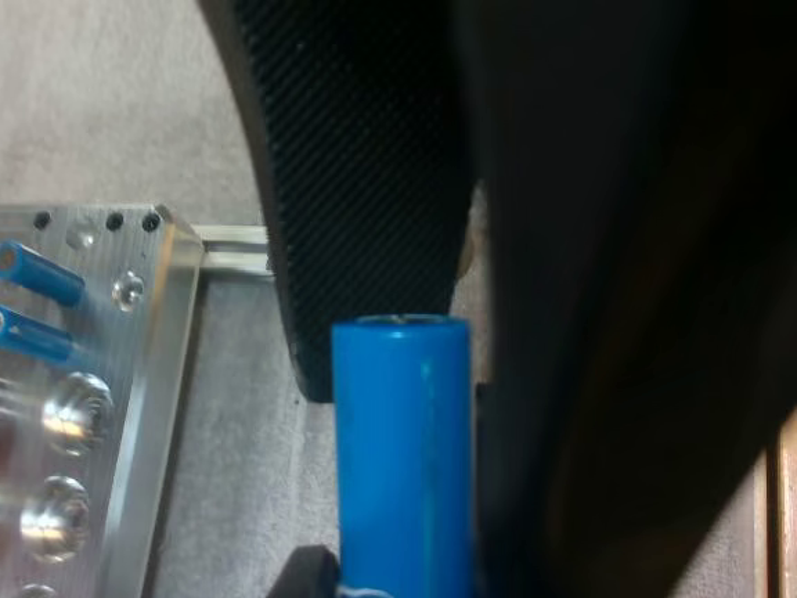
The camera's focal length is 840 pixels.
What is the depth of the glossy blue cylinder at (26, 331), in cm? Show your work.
Actual size ≈ 1.7 cm
Edges: (20, 352), (31, 319)
Size in the image = sqrt((31 - 20)^2 + (352 - 319)^2) = 35 px
Distance = focal length * actual size / size in the image = 840 * 1.7 / 35 = 40.8 cm
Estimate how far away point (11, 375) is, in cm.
44.0
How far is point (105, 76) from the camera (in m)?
0.542
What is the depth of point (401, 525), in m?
0.083
